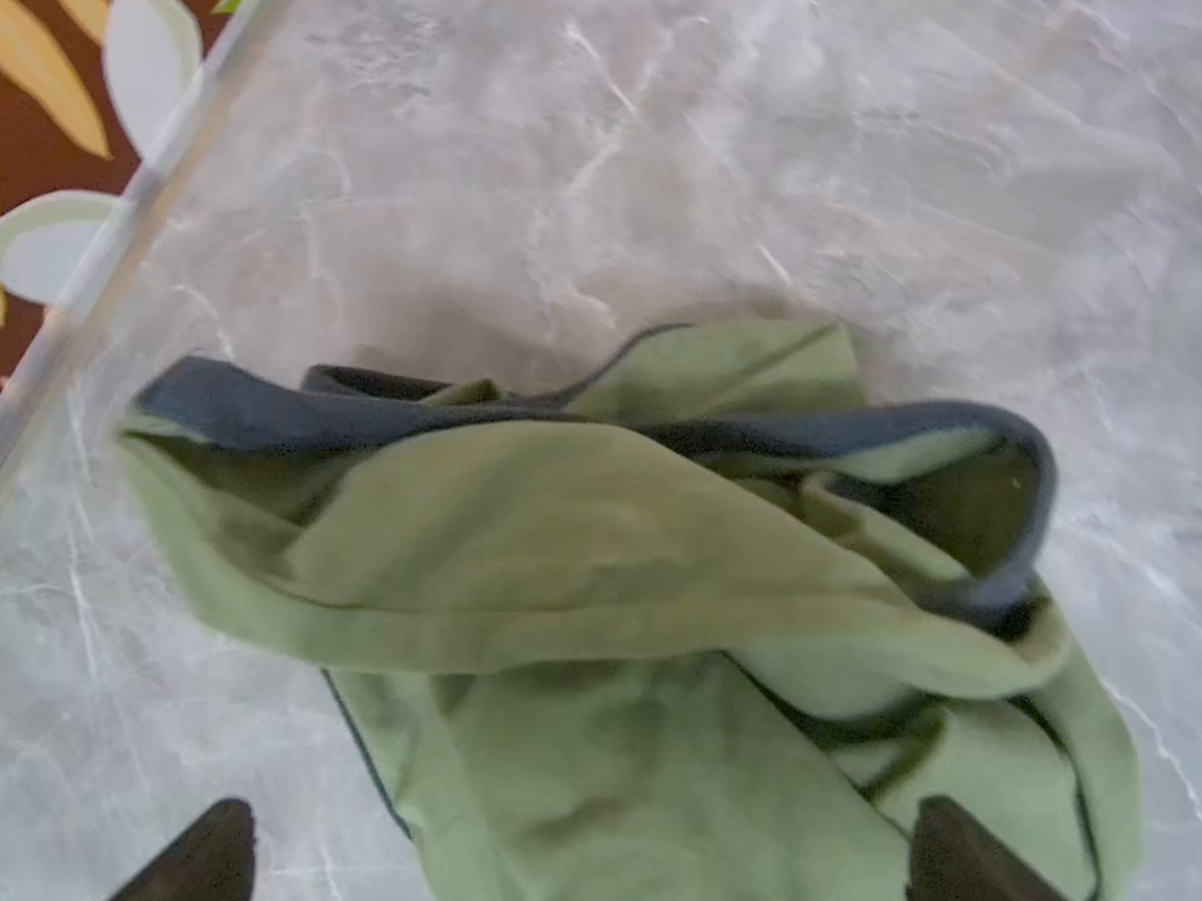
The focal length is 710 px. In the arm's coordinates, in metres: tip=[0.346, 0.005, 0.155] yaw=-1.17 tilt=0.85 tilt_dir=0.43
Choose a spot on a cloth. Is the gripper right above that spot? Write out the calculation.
Cloth: pixel (672, 610)
Where the gripper would land: (587, 809)
Offset right in the picture: about 0.018 m
Offset up in the picture: about 0.036 m
Picture right, in the arm's axes = (cos(yaw), sin(yaw)) = (cos(-1.17), sin(-1.17)) = (0.390, -0.921)
Picture up, in the arm's axes = (-sin(yaw), cos(yaw)) = (0.921, 0.390)
Move = offset right * picture right + offset up * picture up = 0.018 * (0.390, -0.921) + 0.036 * (0.921, 0.390) = (0.040, -0.003) m
New position = tip + move = (0.346, 0.005) + (0.040, -0.003) = (0.386, 0.002) m
Distance to move = sqrt(0.040^2 + (-0.003)^2) = 0.040 m
Lined up (within 0.02 m)? 0.040 >= 0.02, so no
